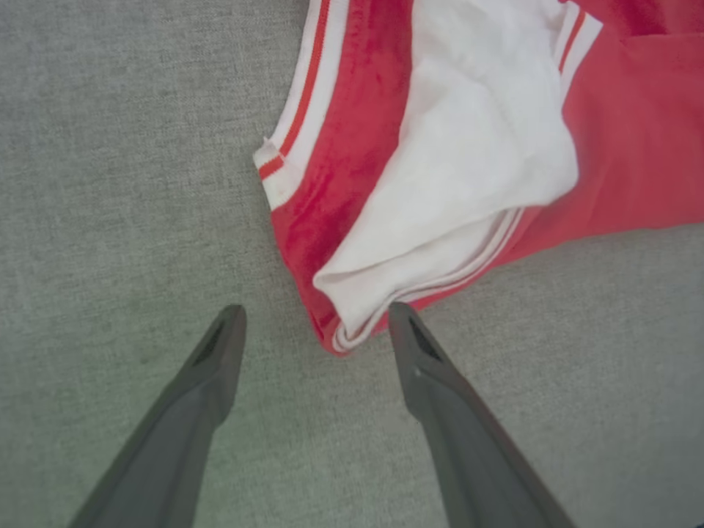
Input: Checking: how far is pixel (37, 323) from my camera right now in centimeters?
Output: 11.4 cm
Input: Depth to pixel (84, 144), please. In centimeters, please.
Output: 12.5 cm
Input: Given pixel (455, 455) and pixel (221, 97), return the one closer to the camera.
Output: pixel (455, 455)
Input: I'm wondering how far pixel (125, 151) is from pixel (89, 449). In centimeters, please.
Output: 10.9 cm
